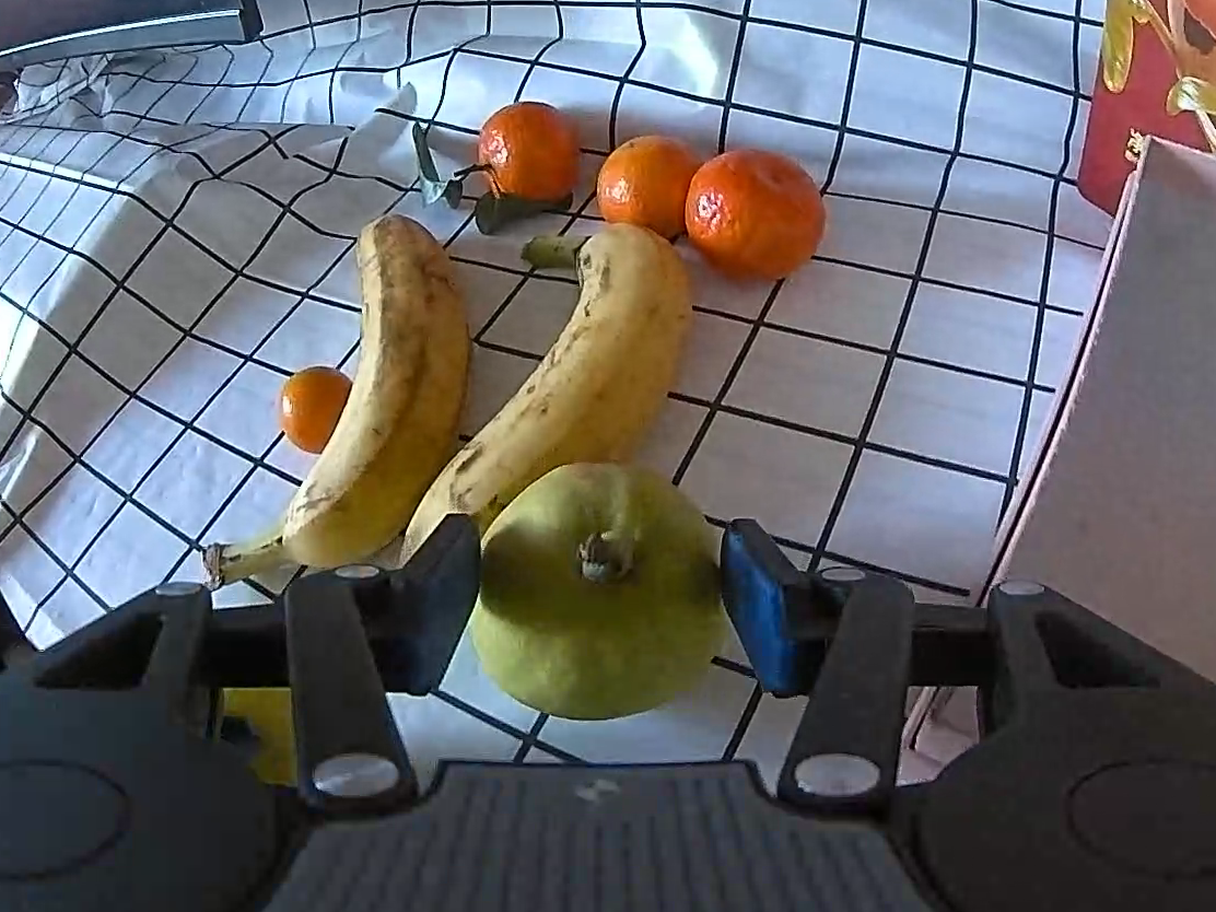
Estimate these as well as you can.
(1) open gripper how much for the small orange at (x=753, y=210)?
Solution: approximately 4.9cm
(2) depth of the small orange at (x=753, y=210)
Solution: approximately 26.6cm
